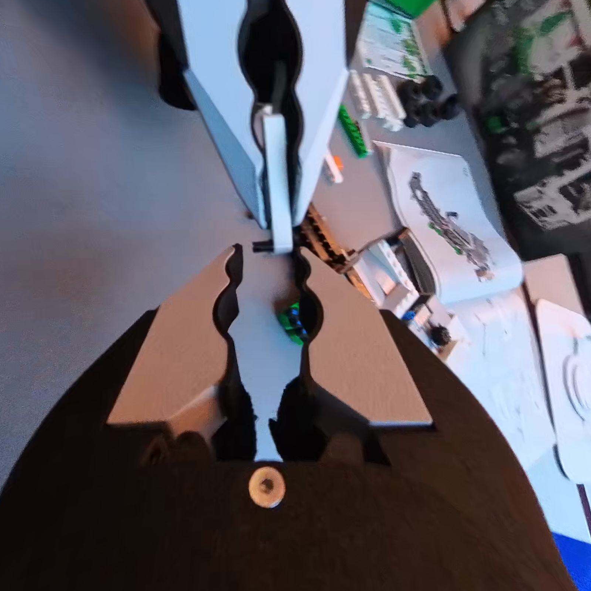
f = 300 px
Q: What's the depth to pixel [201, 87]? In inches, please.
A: 4
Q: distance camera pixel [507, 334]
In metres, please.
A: 0.38
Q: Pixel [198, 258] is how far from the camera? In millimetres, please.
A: 206
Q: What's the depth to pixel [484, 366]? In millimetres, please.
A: 348
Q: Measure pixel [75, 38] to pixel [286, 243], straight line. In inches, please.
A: 9
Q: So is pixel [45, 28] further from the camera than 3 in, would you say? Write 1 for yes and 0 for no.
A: 1
